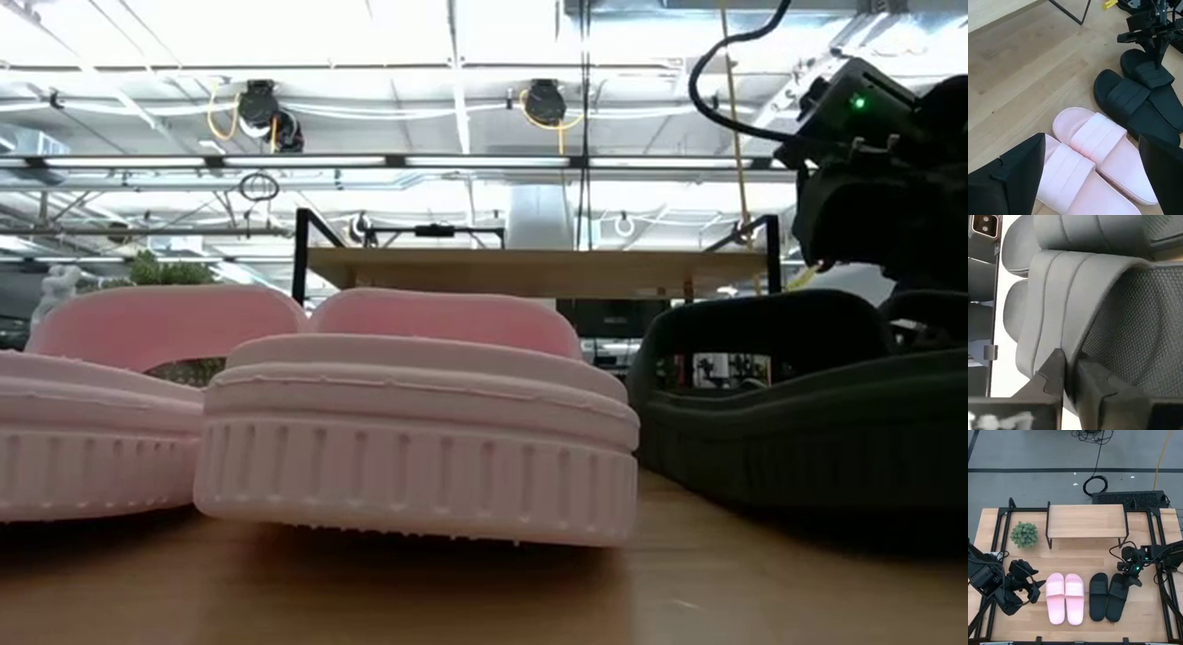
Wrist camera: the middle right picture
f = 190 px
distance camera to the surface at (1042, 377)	0.07 m
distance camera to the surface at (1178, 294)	0.11 m
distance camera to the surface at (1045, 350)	0.12 m
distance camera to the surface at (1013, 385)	0.27 m
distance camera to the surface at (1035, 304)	0.13 m
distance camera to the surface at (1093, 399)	0.07 m
